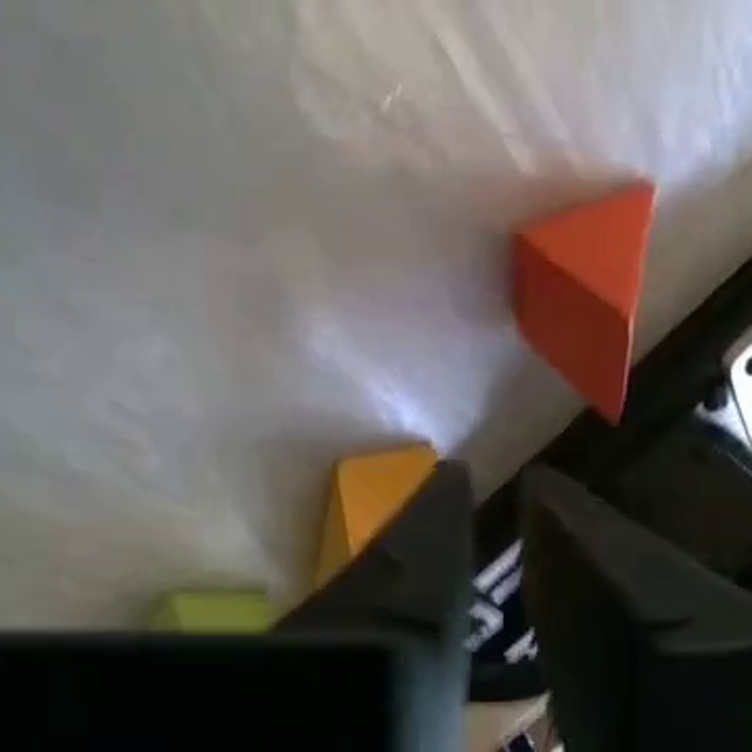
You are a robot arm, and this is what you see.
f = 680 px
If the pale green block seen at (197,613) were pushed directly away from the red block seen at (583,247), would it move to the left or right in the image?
left
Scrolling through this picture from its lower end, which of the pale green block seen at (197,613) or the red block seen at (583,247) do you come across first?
the pale green block
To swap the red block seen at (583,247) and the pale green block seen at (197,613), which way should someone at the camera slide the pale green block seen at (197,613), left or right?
right
